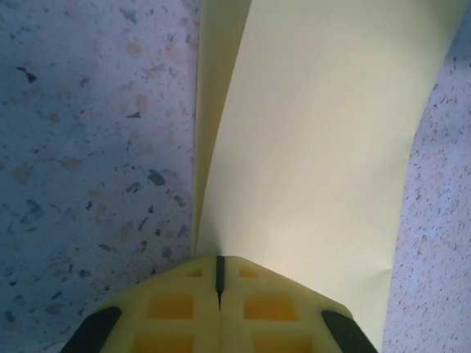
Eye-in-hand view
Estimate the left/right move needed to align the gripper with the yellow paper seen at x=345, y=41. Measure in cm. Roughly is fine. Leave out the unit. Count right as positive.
4
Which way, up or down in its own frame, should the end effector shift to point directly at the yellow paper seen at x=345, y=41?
up
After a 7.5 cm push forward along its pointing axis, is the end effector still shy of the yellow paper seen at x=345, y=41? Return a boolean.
False
